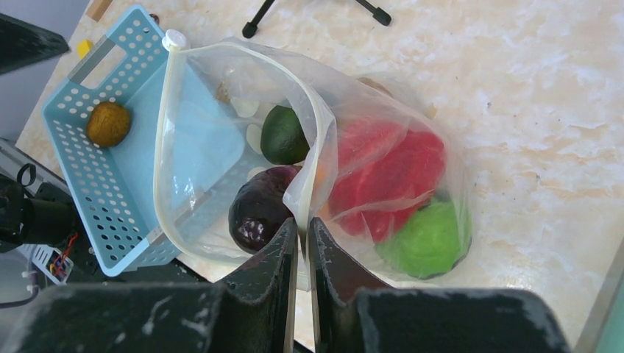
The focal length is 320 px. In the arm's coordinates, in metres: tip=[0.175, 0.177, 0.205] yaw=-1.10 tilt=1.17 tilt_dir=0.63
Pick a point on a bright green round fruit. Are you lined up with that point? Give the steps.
Bright green round fruit: at (425, 248)
Where the gripper would land if lowered vertically: (303, 222)
Offset right in the picture: about 0.053 m
Offset up in the picture: about -0.004 m
Picture right, in the arm's axes = (cos(yaw), sin(yaw)) = (cos(-1.10), sin(-1.10)) = (0.454, -0.891)
Picture up, in the arm's axes = (-sin(yaw), cos(yaw)) = (0.891, 0.454)
Move = offset right * picture right + offset up * picture up = 0.053 * (0.454, -0.891) + (-0.004) * (0.891, 0.454) = (0.020, -0.049) m
Goal = tip + move = (0.175, 0.177) + (0.020, -0.049) = (0.195, 0.128) m
Distance to move = sqrt(0.020^2 + (-0.049)^2) = 0.053 m
Lined up (within 0.02 m)? 0.053 >= 0.02, so no
